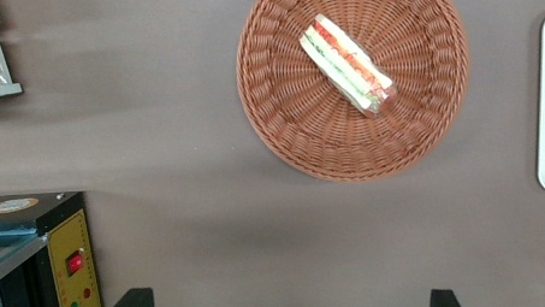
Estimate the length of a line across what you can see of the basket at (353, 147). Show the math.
True size ~ 28.8 cm
Opposite edges: (251, 13), (455, 115)
Apparent size = sqrt((455 - 251)**2 + (115 - 13)**2) = 228 px
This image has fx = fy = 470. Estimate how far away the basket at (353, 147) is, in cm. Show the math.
Depth = focal length * true size / apparent size = 470 * 28.8 / 228 = 59.4 cm
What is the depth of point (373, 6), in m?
0.612
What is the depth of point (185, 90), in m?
0.641
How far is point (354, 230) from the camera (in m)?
0.690
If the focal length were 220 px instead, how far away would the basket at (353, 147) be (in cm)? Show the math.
Depth = focal length * true size / apparent size = 220 * 28.8 / 228 = 27.8 cm
